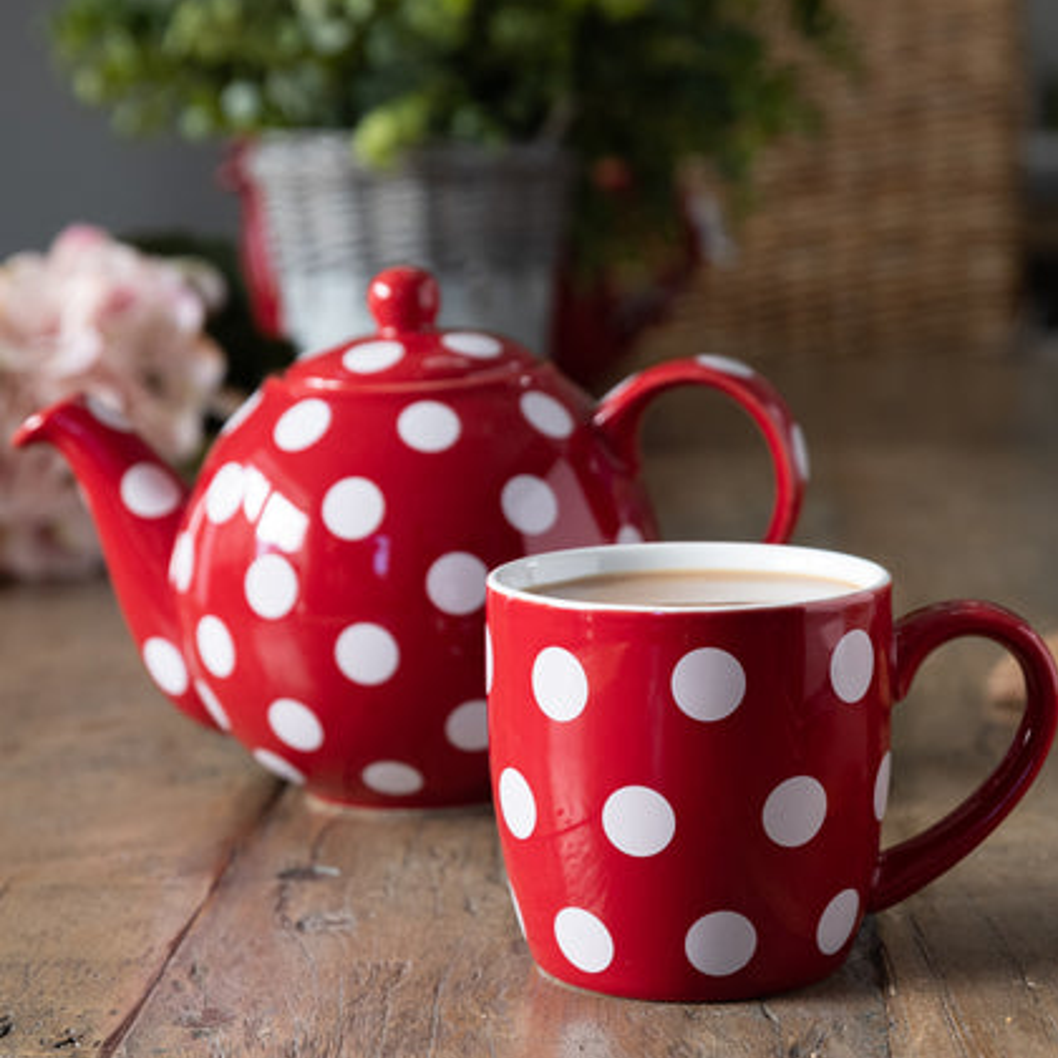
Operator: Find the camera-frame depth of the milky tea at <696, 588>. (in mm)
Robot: approximately 744 mm
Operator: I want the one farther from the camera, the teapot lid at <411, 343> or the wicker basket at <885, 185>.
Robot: the wicker basket
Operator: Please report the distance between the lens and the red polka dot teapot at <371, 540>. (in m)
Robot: approximately 0.792 m
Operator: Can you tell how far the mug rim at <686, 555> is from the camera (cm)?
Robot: approximately 75.0 cm
